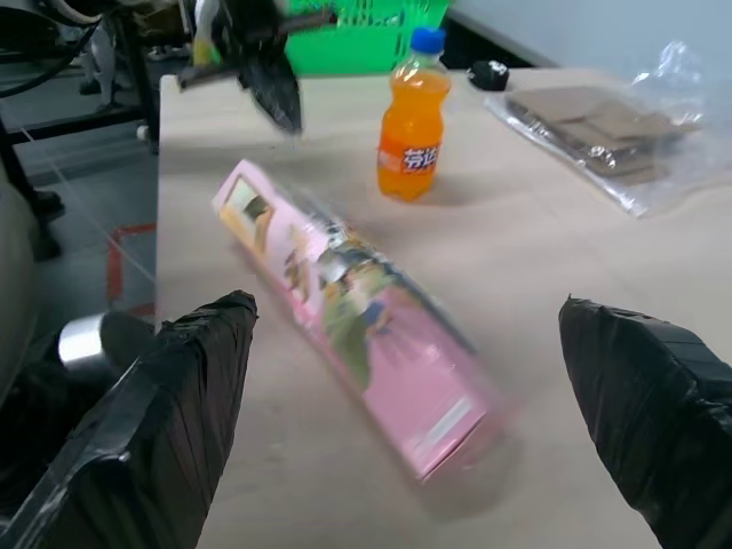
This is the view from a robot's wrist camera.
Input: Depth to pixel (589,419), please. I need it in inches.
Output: 3.4
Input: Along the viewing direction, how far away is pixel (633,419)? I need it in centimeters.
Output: 7.2
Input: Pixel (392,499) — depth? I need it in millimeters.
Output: 235
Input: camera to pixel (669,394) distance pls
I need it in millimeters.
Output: 65
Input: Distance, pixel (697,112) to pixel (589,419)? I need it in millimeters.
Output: 657
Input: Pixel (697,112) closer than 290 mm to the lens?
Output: No
